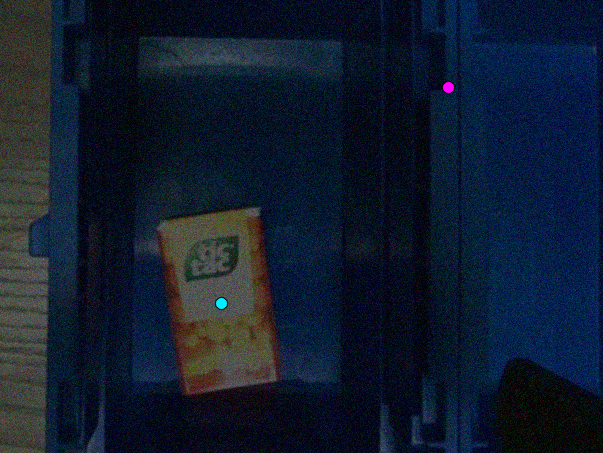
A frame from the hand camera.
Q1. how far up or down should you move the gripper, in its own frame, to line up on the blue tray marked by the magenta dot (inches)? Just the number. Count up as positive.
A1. 1.5

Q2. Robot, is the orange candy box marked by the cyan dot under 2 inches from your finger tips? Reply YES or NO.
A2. NO.

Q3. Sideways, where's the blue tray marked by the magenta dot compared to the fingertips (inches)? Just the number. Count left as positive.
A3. -2.0

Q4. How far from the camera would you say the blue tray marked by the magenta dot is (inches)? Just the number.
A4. 5.1

